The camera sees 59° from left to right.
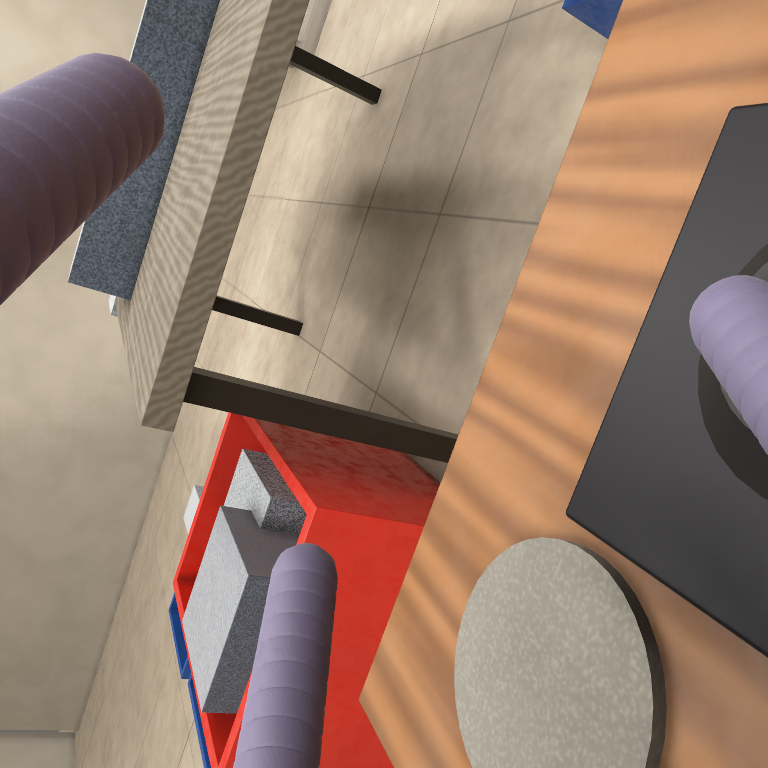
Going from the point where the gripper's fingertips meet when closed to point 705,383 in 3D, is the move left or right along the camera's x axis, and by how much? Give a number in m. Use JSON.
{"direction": "right", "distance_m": 0.064}

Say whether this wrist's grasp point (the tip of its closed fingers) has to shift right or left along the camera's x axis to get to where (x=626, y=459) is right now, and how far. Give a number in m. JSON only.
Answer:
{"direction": "right", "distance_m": 0.069}

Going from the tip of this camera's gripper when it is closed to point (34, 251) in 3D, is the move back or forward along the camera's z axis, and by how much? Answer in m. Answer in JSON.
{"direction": "back", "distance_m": 0.070}

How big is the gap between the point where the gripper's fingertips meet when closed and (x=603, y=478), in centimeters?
9.3

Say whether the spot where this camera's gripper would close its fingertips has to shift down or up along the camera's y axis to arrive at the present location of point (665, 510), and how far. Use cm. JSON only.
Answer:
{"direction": "down", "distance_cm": 4.0}

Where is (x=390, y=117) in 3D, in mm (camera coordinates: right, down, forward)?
(26, -1056, 2662)

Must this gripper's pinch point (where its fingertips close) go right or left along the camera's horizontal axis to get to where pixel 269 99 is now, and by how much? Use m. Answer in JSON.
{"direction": "left", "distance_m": 0.198}

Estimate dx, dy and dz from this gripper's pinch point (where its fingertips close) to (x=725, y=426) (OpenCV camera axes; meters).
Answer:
(0.064, 0.015, -0.012)

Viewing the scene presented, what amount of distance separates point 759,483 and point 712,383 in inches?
0.82

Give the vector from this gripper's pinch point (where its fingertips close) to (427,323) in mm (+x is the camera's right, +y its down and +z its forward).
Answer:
(128, -173, 1854)

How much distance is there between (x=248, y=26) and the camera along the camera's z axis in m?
1.26

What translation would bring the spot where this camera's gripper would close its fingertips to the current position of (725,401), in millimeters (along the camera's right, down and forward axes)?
(63, 10, -15)

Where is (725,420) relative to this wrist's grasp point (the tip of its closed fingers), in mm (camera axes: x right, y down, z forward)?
(64, 14, -13)

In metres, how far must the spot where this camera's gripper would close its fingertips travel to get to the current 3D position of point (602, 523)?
0.10

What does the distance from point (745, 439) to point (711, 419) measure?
0.01 m

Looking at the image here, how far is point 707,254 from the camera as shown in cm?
18.6

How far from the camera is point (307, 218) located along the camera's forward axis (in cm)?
329.5

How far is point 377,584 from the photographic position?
4.410ft

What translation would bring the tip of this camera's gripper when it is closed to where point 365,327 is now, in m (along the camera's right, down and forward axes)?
(-0.067, -0.193, 2.236)
